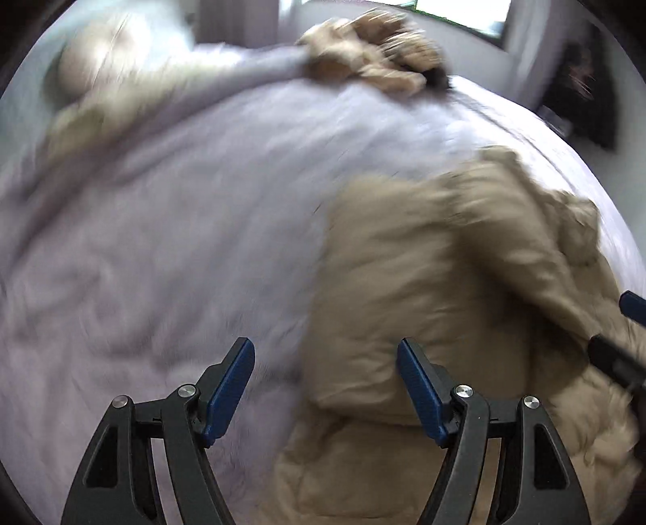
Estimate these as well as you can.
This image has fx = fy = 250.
Camera-to-coat at pixel <436, 291> range? A rough figure will do.
Answer:
0.12 m
Find the distance between the spot at pixel <137, 400> and the camera. A rough figure will do.
Answer:
0.11 m
I need the depth offset of the spot at pixel <434, 74> relative to the spot at pixel <204, 282>, please. A rough figure will do.
Answer:
0.28 m
Who's closer to the camera, the spot at pixel <377, 326> or the spot at pixel <351, 223>?
Answer:
the spot at pixel <377, 326>
I want to know how far the spot at pixel <238, 442> is from the camera. A rough figure will do.
Answer:
0.11 m
How far back from the lens is the spot at pixel <502, 246>? A rough figure will do.
Answer:
0.12 m
